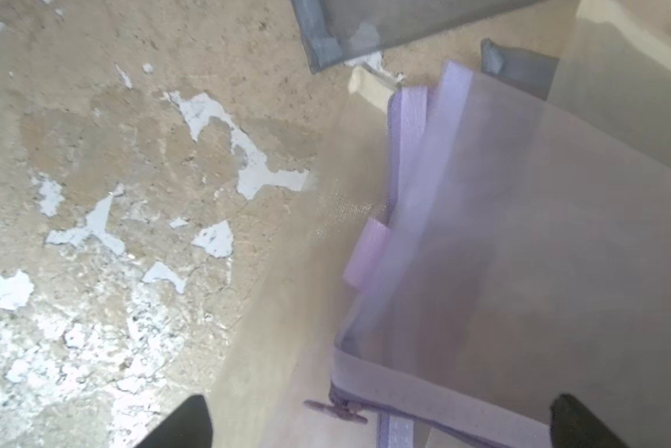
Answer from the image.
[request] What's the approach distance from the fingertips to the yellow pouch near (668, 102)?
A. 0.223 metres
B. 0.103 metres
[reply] B
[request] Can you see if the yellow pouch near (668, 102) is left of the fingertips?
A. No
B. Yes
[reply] A
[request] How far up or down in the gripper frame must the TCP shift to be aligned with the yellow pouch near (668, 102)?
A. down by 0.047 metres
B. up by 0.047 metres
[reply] B
